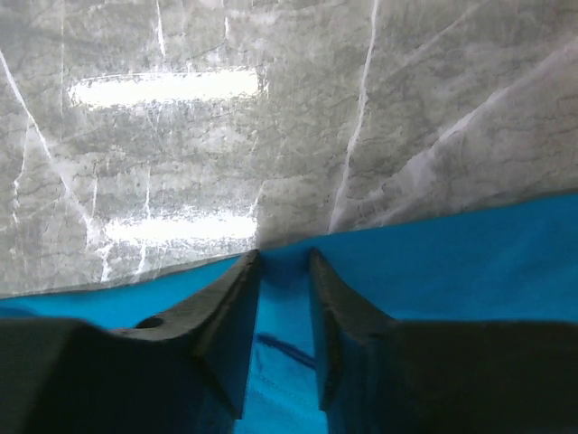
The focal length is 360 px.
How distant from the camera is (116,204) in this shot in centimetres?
15.2

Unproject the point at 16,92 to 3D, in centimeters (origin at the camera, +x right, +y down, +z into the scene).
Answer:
(-11.1, -4.8, 13.9)

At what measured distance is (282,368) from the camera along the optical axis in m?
0.165

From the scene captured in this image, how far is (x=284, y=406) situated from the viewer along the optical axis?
17.0 cm

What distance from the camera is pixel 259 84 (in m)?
0.130

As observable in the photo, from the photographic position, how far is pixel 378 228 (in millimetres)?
143

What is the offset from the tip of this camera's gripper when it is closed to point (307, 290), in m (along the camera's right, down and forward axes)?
(0.010, 0.014, 0.004)

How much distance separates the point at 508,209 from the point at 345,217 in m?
0.062

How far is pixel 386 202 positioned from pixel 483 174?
0.123 ft

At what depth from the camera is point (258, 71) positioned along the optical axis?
128 mm

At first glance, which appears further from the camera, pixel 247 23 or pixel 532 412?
pixel 247 23

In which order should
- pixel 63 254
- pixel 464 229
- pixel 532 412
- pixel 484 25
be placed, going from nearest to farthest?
pixel 532 412, pixel 484 25, pixel 464 229, pixel 63 254

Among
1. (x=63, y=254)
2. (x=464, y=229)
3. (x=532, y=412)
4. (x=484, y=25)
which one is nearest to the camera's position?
(x=532, y=412)

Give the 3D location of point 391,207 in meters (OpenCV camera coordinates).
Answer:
(0.038, -0.003, 0.141)

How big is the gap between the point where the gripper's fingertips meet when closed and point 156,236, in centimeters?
5.7

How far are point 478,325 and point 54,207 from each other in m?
0.174

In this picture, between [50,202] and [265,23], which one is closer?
[265,23]

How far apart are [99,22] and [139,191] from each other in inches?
2.51

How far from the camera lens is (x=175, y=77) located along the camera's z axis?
0.432ft

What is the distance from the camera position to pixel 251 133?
0.447 ft

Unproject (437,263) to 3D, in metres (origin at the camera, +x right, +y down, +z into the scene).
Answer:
(0.056, 0.019, 0.141)

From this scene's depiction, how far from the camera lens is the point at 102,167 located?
0.147 m

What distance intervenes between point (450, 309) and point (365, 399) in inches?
4.50

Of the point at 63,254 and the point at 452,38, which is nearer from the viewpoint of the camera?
the point at 452,38

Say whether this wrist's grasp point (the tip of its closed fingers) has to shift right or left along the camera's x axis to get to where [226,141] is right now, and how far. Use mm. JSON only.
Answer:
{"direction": "left", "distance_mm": 22}

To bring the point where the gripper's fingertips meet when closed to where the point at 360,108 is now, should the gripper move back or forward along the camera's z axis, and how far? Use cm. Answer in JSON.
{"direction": "back", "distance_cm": 2.0}
